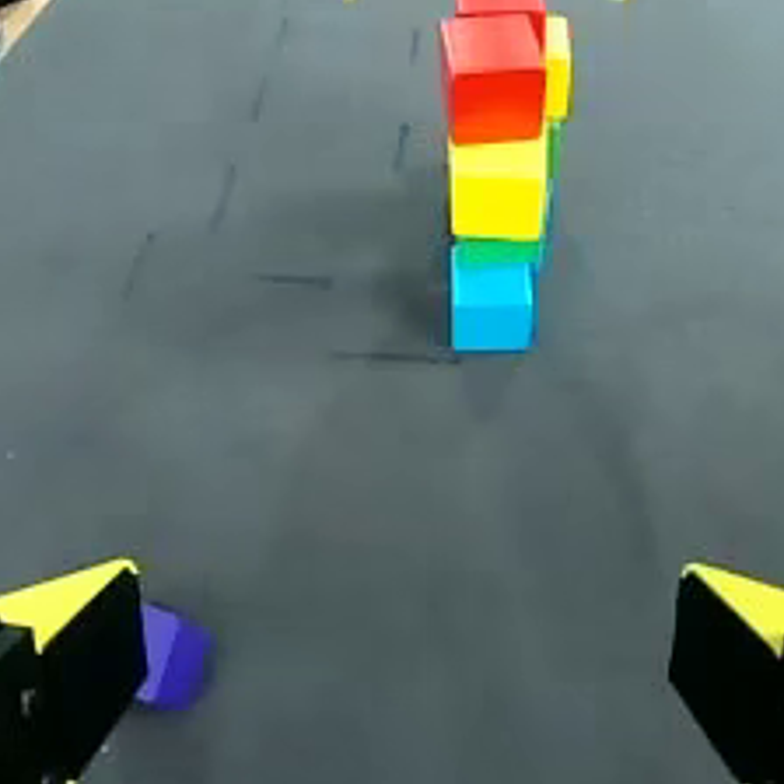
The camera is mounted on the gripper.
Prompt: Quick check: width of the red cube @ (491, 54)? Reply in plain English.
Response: The red cube @ (491, 54) measures 0.030 m across.

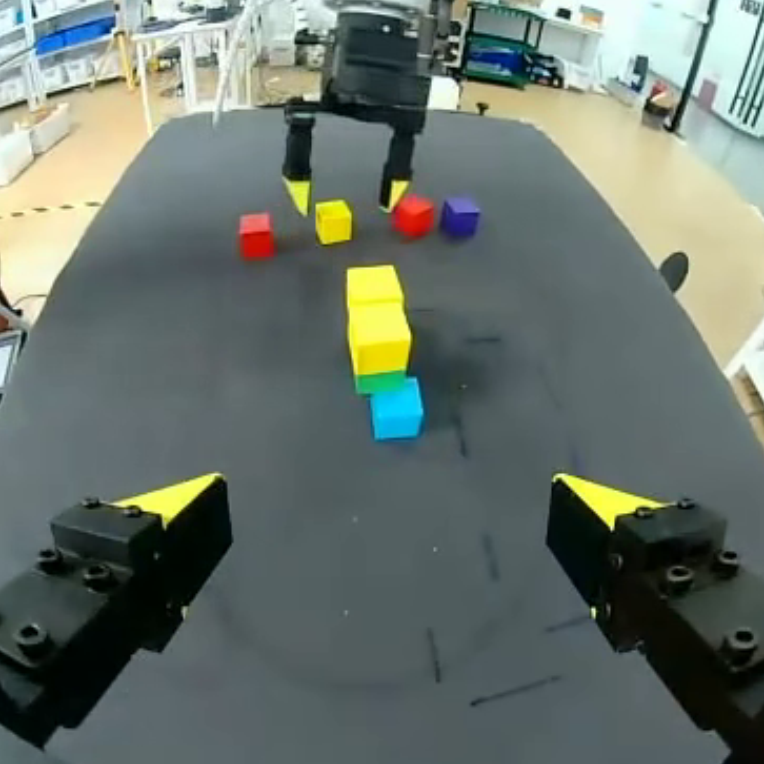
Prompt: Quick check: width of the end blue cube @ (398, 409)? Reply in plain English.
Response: The end blue cube @ (398, 409) measures 0.032 m across.

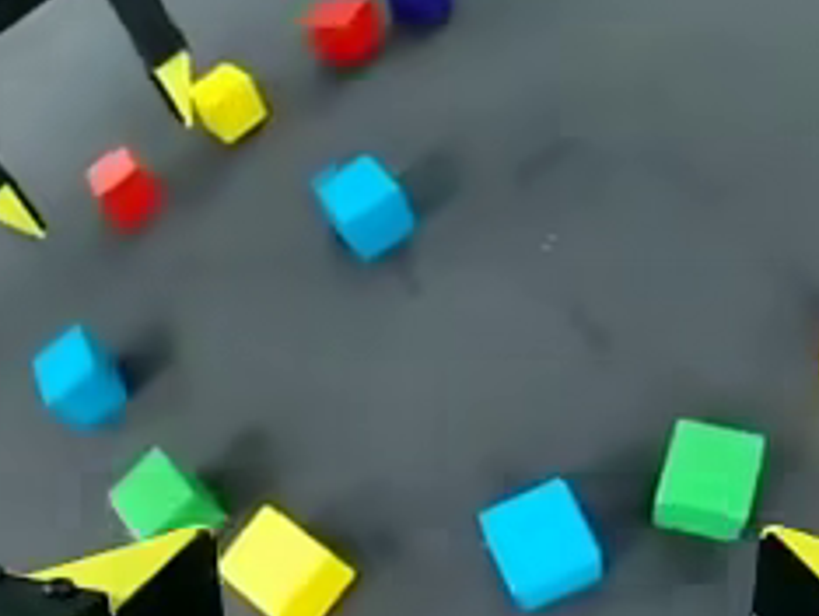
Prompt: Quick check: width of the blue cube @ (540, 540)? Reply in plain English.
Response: The blue cube @ (540, 540) measures 0.029 m across.

